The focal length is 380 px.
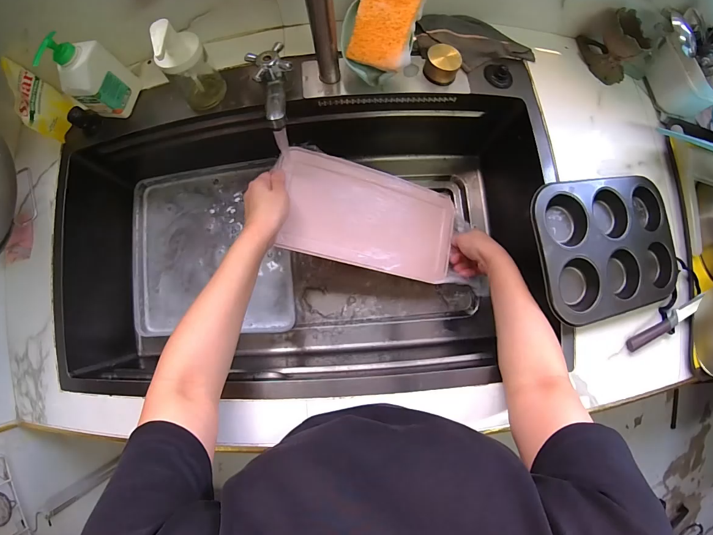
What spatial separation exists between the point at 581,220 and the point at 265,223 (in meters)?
0.42

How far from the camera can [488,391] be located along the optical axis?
16.98 inches

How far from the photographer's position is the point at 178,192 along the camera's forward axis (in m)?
0.67

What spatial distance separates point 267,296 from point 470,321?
0.36 m

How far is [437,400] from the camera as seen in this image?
0.42m

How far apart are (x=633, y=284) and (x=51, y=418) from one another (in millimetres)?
931

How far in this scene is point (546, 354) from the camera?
1.213 feet

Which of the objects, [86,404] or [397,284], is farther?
[397,284]

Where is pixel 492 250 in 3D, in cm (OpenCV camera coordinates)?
(19.6, -2.6, 51.9)

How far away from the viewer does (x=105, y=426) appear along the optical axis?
1.397 ft

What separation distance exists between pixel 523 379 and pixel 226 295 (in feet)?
1.10

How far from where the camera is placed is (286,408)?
42.2 cm

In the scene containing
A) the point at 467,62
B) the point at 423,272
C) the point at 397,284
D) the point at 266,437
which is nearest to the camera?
the point at 266,437

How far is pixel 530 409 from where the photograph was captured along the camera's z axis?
1.096ft

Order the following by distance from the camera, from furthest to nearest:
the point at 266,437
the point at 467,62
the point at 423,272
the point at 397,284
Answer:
the point at 397,284 → the point at 423,272 → the point at 467,62 → the point at 266,437

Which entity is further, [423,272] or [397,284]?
[397,284]

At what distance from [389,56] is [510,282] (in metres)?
0.32

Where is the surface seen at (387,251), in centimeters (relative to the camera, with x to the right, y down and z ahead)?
(4.8, -2.4, 57.7)

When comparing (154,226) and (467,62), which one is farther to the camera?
(154,226)

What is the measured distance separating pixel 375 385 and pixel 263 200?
26.9 cm

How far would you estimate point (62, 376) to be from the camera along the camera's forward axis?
1.423 feet

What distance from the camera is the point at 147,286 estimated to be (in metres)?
0.65

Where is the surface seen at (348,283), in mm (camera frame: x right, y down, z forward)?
(-14, 29, 662)
